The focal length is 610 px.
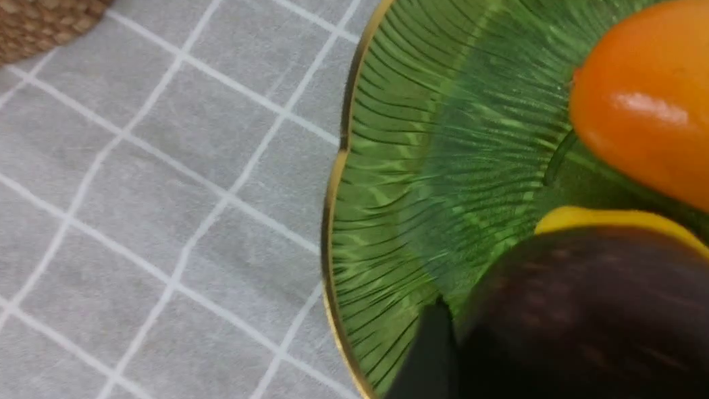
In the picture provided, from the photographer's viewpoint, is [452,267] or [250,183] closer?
[452,267]

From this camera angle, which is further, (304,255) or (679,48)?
(304,255)

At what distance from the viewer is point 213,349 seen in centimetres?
22.8

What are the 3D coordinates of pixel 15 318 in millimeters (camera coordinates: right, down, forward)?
(-127, 45, 241)

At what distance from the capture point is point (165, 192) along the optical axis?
244 mm

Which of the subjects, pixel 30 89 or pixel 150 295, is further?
pixel 30 89

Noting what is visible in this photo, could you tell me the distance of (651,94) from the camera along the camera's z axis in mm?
170

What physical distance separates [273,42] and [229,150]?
5.0cm

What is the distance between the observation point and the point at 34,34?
0.25 m

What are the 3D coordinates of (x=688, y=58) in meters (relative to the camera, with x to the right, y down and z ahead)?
(0.094, -0.040, 0.168)

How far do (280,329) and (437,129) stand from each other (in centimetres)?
9.5

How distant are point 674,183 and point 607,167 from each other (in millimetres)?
48

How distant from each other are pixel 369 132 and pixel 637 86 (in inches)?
3.35

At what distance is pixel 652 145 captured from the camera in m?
0.17

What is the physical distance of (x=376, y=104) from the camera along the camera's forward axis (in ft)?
0.69

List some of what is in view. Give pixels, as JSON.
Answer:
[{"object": "maroon fruit", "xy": [614, 333]}]

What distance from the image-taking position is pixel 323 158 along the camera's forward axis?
0.24m

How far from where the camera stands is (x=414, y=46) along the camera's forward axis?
0.22 meters
